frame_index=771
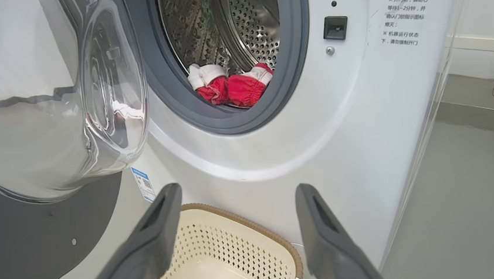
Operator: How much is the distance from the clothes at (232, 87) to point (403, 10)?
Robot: About 30.4 centimetres.
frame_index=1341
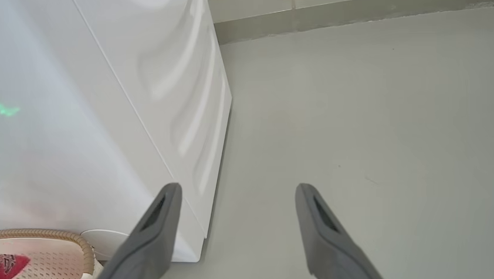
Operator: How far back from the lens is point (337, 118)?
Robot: About 66.9 centimetres.
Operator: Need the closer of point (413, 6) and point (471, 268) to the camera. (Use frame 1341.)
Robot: Point (471, 268).
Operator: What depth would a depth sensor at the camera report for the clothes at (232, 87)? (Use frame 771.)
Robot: About 51.9 centimetres.
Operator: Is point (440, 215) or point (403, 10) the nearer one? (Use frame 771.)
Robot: Point (403, 10).
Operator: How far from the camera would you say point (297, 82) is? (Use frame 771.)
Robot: About 36.9 centimetres.
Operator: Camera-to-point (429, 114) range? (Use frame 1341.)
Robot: About 62.5 centimetres.
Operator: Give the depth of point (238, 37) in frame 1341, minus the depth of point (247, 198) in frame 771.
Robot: 53.8 centimetres.
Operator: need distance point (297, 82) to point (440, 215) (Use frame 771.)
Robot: About 57.0 centimetres.
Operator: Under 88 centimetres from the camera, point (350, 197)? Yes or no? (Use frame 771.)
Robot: Yes.
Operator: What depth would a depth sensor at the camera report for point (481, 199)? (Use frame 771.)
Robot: About 72.5 centimetres.
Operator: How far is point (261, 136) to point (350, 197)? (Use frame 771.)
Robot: About 15.3 centimetres.
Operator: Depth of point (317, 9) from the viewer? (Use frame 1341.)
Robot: About 97.0 centimetres.
